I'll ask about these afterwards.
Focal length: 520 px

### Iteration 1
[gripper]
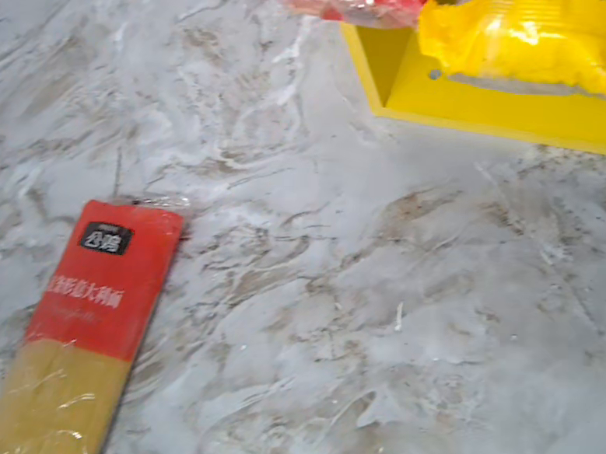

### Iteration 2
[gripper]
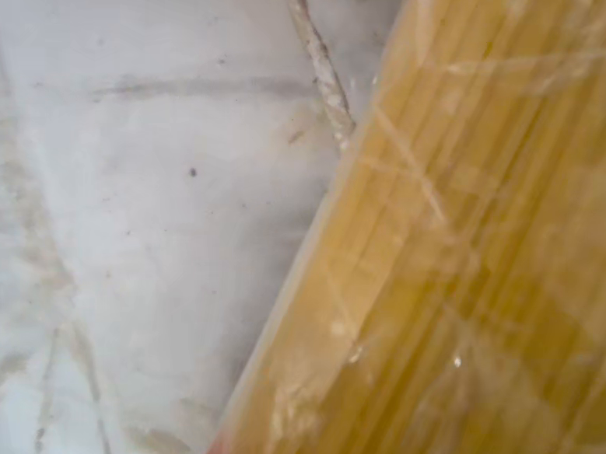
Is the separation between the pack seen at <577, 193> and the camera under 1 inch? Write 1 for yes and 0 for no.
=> 0
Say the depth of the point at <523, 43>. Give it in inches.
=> 2.9
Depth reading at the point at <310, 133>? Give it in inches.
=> 4.7
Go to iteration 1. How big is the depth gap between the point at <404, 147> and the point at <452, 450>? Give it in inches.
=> 3.7
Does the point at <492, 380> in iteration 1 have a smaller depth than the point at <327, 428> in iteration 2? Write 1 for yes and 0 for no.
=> 0
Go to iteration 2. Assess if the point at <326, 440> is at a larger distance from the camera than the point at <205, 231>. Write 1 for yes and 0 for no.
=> 0
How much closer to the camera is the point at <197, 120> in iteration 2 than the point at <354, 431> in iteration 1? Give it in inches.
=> 7.7
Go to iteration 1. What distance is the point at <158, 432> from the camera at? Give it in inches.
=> 14.7
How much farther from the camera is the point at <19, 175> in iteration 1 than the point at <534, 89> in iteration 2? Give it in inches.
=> 17.9
